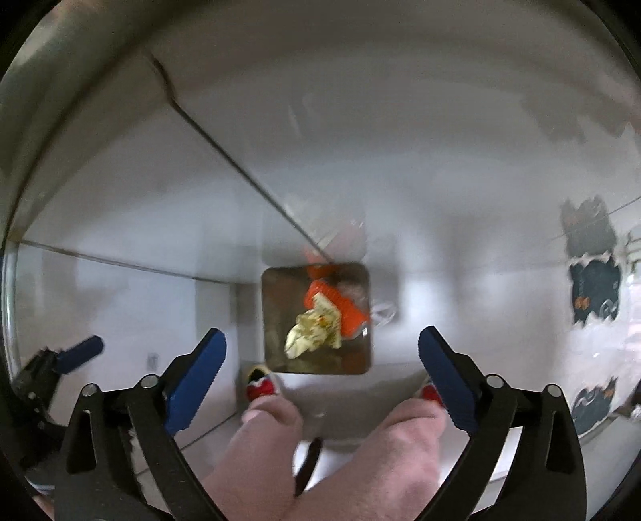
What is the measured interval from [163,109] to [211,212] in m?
0.110

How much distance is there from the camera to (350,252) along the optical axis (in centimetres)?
34.1

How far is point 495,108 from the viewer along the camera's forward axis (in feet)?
0.206

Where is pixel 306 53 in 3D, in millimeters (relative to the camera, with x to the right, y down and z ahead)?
(-4, -61, 52)

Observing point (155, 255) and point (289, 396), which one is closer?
point (155, 255)

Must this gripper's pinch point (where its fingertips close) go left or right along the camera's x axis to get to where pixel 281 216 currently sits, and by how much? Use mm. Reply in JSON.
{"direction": "left", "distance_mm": 31}

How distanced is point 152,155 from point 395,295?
711mm

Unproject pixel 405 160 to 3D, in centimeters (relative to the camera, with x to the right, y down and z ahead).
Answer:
(4.2, -5.1, 10.9)

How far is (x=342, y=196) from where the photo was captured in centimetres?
15.5

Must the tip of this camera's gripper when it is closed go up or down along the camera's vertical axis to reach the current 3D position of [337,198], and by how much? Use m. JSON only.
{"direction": "up", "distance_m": 0.079}

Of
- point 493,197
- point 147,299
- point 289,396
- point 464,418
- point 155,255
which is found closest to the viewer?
point 464,418

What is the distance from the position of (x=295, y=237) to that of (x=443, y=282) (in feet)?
1.963

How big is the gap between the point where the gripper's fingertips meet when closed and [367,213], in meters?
0.100

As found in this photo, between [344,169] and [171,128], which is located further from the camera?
[344,169]

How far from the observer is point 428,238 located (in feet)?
0.868

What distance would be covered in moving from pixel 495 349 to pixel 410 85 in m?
0.851

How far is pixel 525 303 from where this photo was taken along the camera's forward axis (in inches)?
24.17

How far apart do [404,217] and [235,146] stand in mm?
147

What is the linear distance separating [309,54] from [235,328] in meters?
0.818

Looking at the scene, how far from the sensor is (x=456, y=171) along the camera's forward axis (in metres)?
0.115

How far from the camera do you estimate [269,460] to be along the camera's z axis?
1.129ft

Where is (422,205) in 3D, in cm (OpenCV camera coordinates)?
(7.5, -4.2, 16.6)

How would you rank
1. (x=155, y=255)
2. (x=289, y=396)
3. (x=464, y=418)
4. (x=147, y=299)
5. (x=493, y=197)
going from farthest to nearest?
1. (x=289, y=396)
2. (x=147, y=299)
3. (x=155, y=255)
4. (x=493, y=197)
5. (x=464, y=418)

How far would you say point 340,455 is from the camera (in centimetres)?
67.1

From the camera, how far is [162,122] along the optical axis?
0.071 meters

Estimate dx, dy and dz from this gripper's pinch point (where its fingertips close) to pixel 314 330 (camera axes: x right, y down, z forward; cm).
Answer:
(-1.2, 10.4, 37.8)

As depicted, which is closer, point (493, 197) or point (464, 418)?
point (464, 418)
